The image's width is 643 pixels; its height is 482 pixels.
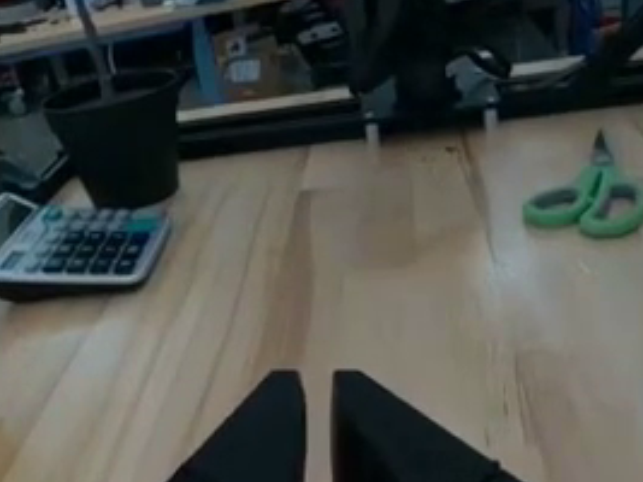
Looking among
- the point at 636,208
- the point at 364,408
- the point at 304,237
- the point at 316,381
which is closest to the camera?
the point at 364,408

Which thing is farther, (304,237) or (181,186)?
(181,186)

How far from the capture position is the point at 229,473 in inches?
2.82

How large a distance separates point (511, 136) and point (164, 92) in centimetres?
30.3

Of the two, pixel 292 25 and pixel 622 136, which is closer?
pixel 292 25

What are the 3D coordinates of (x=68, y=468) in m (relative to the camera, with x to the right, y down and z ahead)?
(-0.126, 0.113, 0.372)

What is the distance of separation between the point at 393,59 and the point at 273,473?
1.655ft

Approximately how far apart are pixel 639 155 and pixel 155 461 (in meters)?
0.445

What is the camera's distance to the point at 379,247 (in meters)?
0.543

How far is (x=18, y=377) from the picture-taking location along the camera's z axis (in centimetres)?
45.5

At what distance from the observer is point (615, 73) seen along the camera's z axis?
28.55 inches

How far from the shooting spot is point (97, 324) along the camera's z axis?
1.647 ft

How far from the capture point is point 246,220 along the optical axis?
2.039 ft

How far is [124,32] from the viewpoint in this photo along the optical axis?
7.400ft

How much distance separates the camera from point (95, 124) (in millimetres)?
628

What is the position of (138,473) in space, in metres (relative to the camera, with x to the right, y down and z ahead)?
(-0.088, 0.111, 0.362)

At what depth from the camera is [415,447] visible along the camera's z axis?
80 millimetres

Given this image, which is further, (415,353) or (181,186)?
(181,186)

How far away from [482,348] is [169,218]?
0.295 m

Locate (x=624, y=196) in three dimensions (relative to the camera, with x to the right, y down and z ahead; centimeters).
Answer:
(20.7, -3.0, 55.7)

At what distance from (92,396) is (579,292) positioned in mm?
282

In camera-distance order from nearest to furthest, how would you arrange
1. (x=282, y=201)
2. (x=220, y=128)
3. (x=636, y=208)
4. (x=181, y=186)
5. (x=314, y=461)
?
(x=314, y=461), (x=636, y=208), (x=282, y=201), (x=181, y=186), (x=220, y=128)

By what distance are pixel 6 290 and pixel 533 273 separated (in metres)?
0.355
